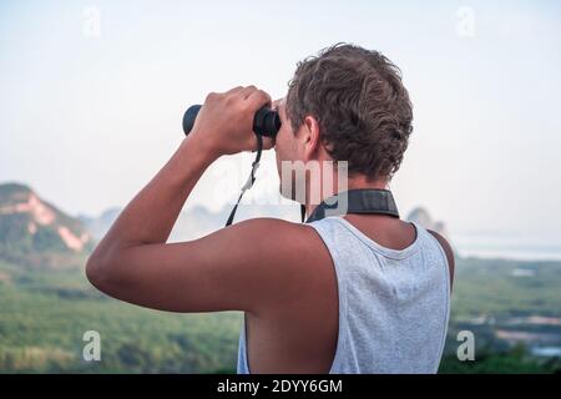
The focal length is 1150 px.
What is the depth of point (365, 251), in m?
1.61
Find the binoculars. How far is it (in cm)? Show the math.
Pixel: (259, 121)
Edge pixels: (183, 117), (279, 122)
Apparent size = sqrt((279 - 183)^2 + (122 - 117)^2) = 96 px
Real size ≈ 14.5 cm
Depth = focal length * real size / apparent size = 1150 * 14.5 / 96 = 173.7 cm
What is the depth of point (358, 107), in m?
1.65
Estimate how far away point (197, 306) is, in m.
1.58
